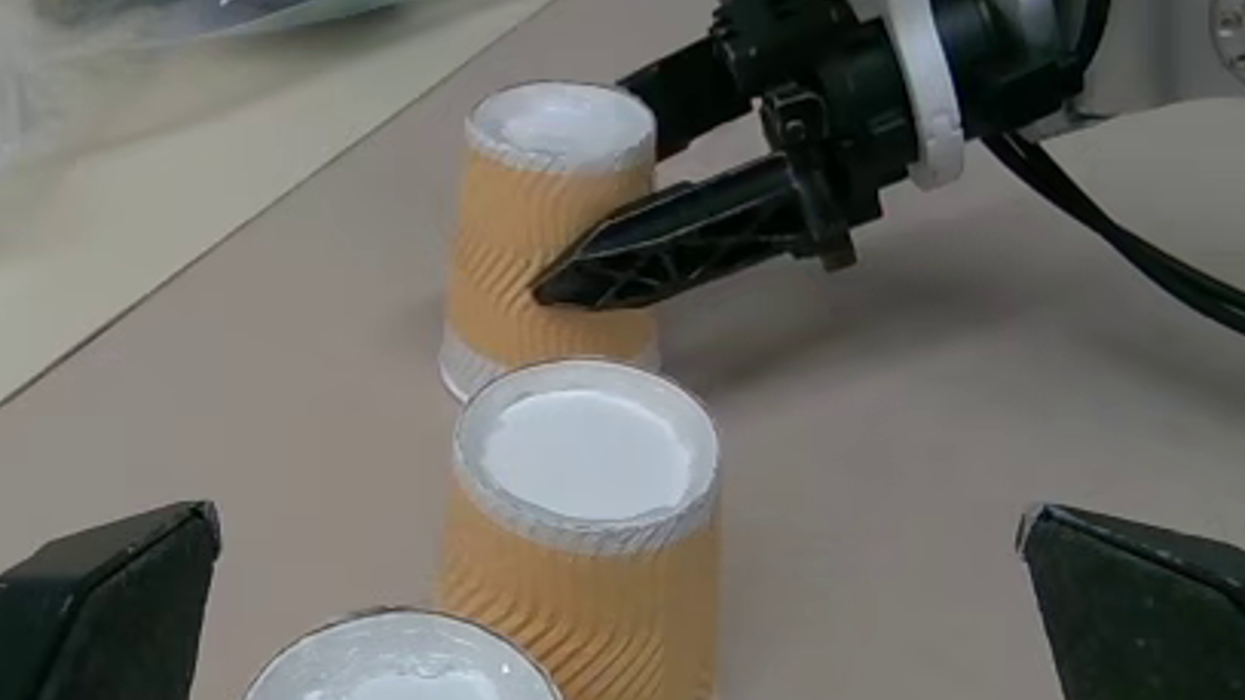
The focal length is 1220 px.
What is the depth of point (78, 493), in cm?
33.3
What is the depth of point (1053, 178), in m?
0.357
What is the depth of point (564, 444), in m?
0.236
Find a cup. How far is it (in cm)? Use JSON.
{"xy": [582, 548], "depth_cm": 21.9}
